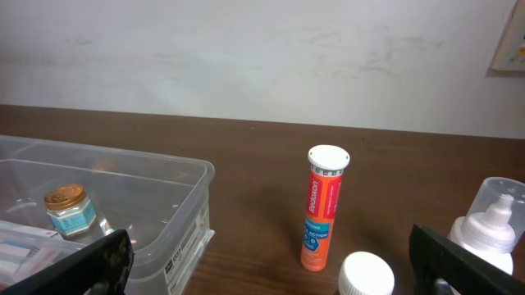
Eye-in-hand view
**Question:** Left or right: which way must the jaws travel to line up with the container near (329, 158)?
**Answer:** That's right.

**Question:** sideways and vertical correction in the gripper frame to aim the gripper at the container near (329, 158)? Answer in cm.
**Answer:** Aligning the claw with the container near (329, 158) in the gripper's own frame takes 5.6 centimetres right and 2.9 centimetres down.

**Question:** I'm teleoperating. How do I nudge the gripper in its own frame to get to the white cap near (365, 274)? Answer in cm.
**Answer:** 6.0 centimetres right, 5.8 centimetres down and 3.6 centimetres forward to get there.

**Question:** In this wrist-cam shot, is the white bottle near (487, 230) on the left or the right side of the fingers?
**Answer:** I'd say right.

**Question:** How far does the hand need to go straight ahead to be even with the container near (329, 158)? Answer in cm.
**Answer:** 12.5 centimetres forward.

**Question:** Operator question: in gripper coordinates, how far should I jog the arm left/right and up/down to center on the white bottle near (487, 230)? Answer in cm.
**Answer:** In the end effector's frame, pointing the fingers straight at the white bottle near (487, 230) calls for a shift of 15.6 centimetres right and 5.7 centimetres down.

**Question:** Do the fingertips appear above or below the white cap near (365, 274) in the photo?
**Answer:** The fingertips appear above the white cap near (365, 274) in the photo.

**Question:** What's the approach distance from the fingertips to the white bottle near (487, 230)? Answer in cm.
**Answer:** Approximately 7.0 centimetres.

